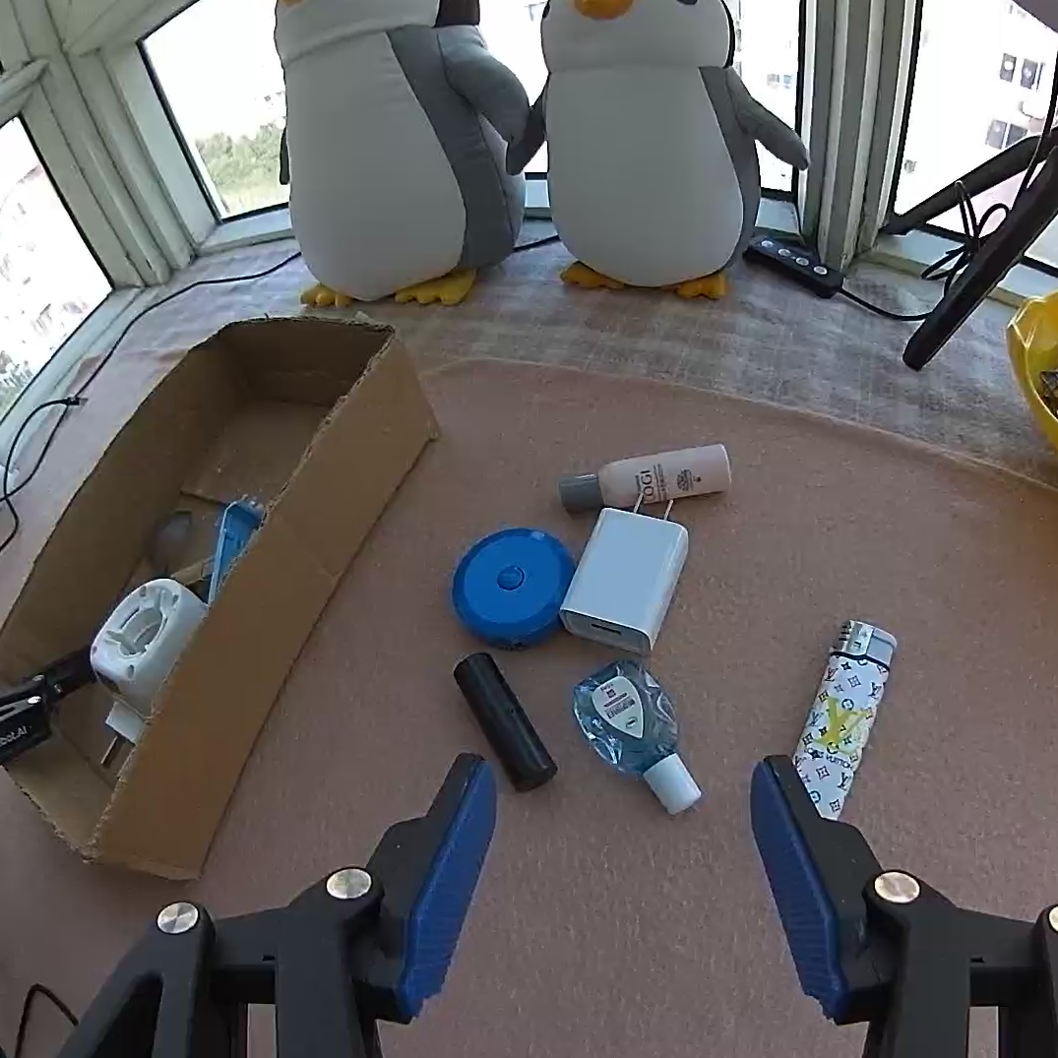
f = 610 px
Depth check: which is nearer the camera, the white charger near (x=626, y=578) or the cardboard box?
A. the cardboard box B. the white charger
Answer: B.
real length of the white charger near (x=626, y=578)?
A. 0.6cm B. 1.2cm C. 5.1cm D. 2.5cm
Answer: C.
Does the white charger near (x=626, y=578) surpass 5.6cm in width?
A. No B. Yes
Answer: A.
